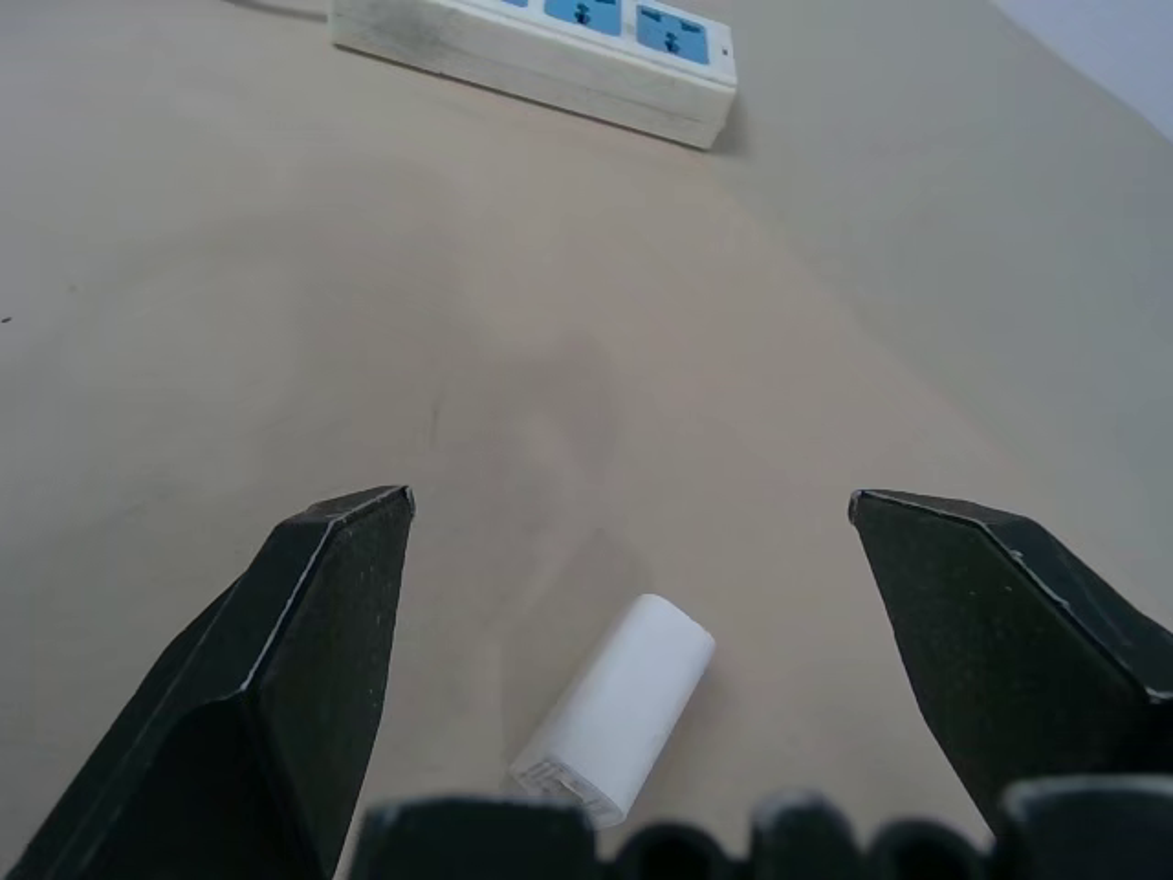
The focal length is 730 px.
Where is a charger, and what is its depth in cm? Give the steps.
Location: (620, 708)
Opposite edges: (572, 685), (667, 737)
Apparent size = √((667 − 572)² + (737 − 685)²) = 108 px
True size ≈ 2.6 cm
Depth = focal length × true size / apparent size = 730 × 2.6 / 108 = 17.6 cm
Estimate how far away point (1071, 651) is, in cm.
6.3
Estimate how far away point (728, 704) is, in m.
0.192
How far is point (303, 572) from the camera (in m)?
0.069
